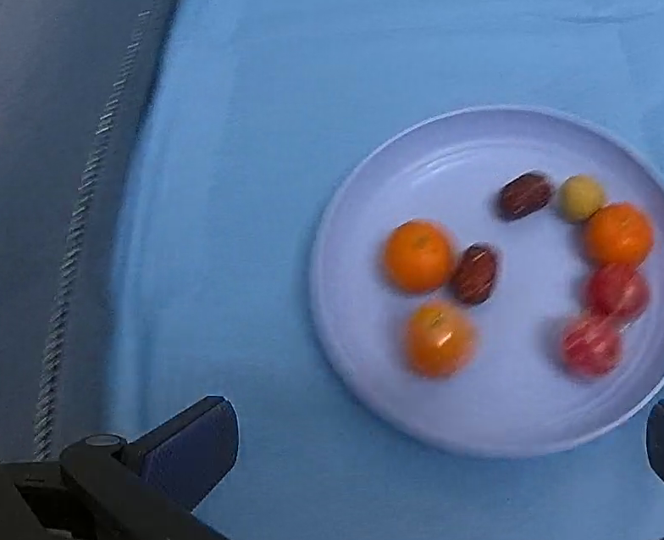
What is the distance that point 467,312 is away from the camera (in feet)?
1.082

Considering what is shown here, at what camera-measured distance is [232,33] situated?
0.473 metres

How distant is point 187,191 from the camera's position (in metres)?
0.406

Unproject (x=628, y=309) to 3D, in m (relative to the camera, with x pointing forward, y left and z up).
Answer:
(0.291, -0.147, -0.021)

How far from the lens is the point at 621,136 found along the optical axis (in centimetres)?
36.3

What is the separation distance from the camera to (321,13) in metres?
0.466

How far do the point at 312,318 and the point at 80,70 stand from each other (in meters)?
0.220

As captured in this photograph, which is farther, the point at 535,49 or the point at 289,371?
the point at 535,49

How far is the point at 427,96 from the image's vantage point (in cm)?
40.8

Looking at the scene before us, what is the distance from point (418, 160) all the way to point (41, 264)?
0.228m

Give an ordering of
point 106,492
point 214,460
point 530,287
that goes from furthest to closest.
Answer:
point 530,287, point 214,460, point 106,492

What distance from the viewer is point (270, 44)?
460mm

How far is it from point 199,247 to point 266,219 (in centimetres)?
4.5

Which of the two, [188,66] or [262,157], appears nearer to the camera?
[262,157]

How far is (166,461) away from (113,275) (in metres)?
0.295

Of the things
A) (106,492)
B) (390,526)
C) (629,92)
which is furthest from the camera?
(629,92)

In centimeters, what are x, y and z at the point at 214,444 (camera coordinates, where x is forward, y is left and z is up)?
(12.8, 2.6, -3.6)

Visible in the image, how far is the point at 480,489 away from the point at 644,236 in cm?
15.8

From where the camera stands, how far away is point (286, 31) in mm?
463

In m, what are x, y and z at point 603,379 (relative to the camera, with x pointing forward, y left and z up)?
(0.295, -0.136, -0.057)

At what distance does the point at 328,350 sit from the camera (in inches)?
13.44

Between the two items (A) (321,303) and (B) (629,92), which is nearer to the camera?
(A) (321,303)

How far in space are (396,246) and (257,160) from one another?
13.1 centimetres
